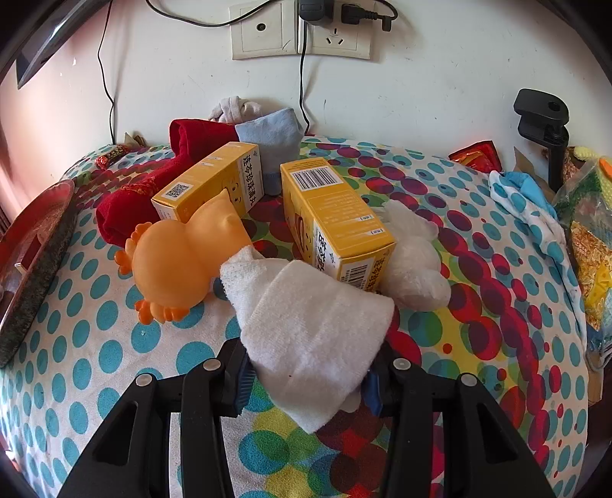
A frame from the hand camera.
**Question:** From where this photo was taken, how far away is the spot at pixel <368, 374>?
1) 3.0 inches
2) 6.5 inches
**Answer:** 1

**Question:** Please tell me the depth of the spot at pixel <360, 388> as seen from the camera.
1) 5.7 inches
2) 1.8 inches
3) 3.2 inches
**Answer:** 3

**Question:** Please identify which of the spot at pixel <240, 109> and the spot at pixel <333, 178> is nearest the camera.
1) the spot at pixel <240, 109>
2) the spot at pixel <333, 178>
**Answer:** 2

**Question:** Give the depth of the spot at pixel <320, 453> relative to the camera.
1) 2.3 inches
2) 3.3 inches
**Answer:** 2

**Question:** Depth reading at the spot at pixel <373, 63>?
1) 4.1 inches
2) 7.8 inches
**Answer:** 2

